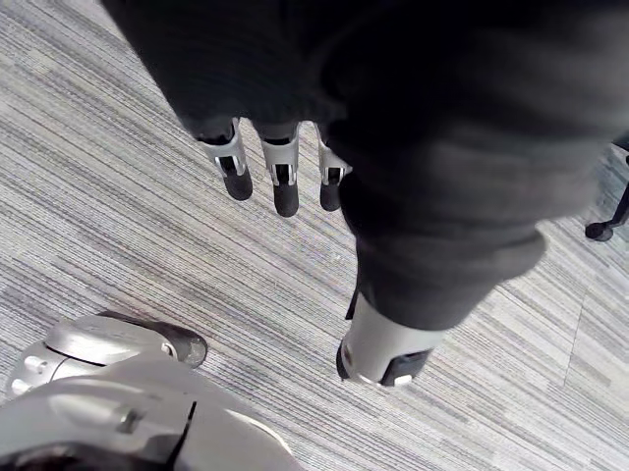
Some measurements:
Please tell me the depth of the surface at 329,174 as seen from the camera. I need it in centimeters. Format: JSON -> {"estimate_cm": 16.9}
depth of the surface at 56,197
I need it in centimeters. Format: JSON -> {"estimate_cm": 46.2}
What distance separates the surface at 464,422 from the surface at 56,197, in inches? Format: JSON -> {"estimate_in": 33.6}
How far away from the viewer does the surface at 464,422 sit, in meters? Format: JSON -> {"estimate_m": 0.623}
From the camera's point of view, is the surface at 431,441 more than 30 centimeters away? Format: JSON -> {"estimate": true}
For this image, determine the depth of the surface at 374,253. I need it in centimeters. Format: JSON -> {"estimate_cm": 7.3}
